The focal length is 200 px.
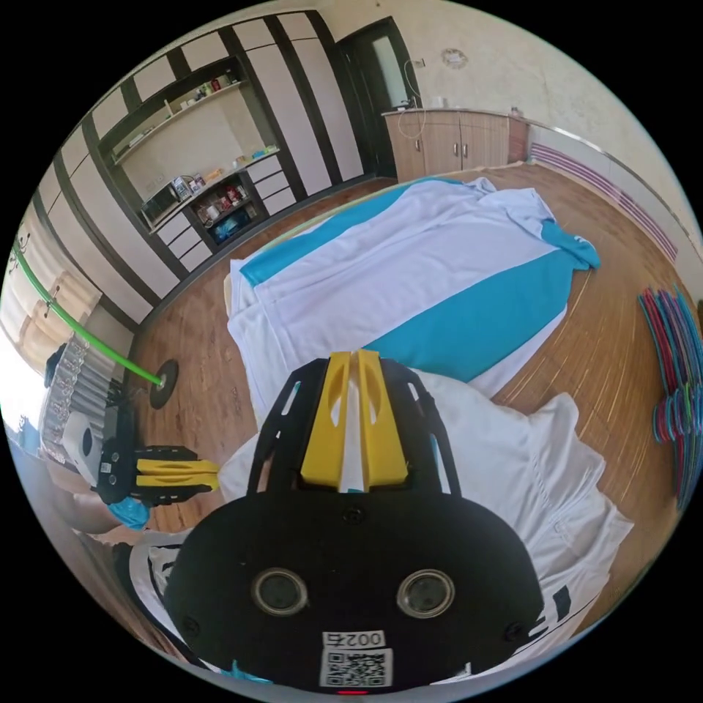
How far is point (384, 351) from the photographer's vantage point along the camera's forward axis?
272 millimetres

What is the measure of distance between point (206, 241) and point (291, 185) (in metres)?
1.32

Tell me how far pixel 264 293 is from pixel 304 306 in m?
0.07

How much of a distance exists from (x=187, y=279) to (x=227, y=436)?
2.52 meters

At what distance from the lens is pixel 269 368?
0.989ft

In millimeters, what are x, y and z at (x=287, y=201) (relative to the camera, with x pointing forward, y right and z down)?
(2212, -913, -2066)

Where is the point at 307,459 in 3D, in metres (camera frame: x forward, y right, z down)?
(0.063, -0.016, 0.035)

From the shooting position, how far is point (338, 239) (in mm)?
449

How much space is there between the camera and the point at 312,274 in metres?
0.35

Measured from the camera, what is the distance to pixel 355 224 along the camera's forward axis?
47.4 cm

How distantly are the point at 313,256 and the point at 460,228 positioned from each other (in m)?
0.35

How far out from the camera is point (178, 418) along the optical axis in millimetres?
1146

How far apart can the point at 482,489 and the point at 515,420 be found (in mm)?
79

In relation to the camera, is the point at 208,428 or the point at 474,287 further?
the point at 208,428

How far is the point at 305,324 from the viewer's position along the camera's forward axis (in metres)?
0.32

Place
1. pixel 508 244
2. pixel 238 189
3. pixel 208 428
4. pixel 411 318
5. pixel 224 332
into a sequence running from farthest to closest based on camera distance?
pixel 238 189 → pixel 224 332 → pixel 208 428 → pixel 508 244 → pixel 411 318

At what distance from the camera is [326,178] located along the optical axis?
219.8 centimetres

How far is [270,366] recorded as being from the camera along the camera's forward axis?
302mm

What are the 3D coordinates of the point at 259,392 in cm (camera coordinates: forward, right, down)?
(28.9, -14.6, 5.5)

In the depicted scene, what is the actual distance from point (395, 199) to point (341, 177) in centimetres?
273.2

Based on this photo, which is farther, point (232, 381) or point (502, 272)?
point (232, 381)

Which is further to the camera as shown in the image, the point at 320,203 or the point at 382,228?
the point at 320,203

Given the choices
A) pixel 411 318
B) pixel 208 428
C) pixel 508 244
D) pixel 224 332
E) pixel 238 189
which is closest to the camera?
pixel 411 318
